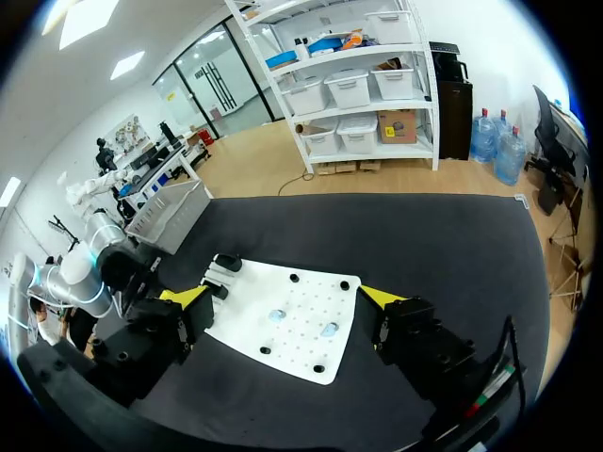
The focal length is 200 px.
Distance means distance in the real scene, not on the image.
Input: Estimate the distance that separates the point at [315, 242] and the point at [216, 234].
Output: About 26.1 centimetres, straight-line.
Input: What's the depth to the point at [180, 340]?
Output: Maybe 6.2 centimetres.
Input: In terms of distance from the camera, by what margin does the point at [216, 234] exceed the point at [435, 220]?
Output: 20.3 centimetres farther.
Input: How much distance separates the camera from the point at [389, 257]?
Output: It's roughly 26.7 centimetres from the lens.
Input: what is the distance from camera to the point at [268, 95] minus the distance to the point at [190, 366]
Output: The gap is 296.4 centimetres.
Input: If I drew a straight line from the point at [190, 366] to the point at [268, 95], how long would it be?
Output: I'd say 394.7 centimetres.
